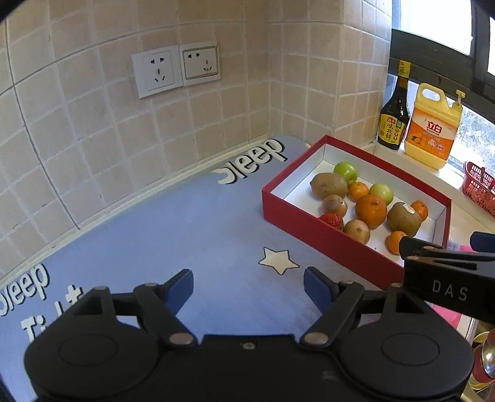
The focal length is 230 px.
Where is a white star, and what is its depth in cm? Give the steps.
Pixel: (278, 260)
Opposite edges: (264, 255), (298, 267)
Size in pixels = sqrt((298 - 264)^2 + (267 - 255)^2) = 36 px
Physical size ≈ 5.4 cm
Distance from the camera = focal length * physical size / size in pixels = 230 * 5.4 / 36 = 34.5 cm
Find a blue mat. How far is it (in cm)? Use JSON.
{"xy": [173, 235], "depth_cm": 37.4}
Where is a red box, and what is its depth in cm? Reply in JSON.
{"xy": [312, 238], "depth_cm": 33.0}
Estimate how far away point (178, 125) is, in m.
0.41
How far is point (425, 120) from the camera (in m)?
0.44
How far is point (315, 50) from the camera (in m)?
0.36
